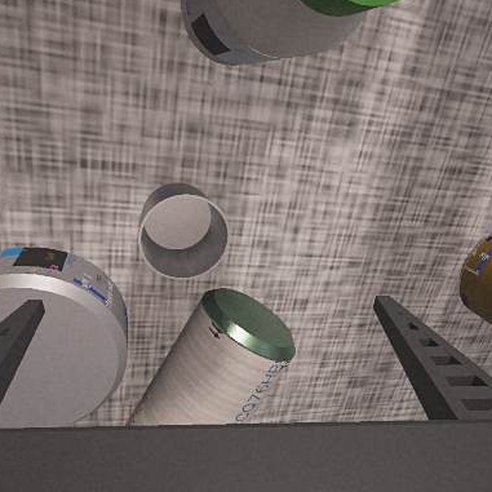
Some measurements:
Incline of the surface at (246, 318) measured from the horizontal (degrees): 90
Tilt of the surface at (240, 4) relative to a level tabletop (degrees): 67
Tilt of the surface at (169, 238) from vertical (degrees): 90
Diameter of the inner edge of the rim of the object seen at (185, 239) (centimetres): 3.7
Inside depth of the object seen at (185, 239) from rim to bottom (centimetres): 2.7
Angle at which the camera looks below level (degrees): 61
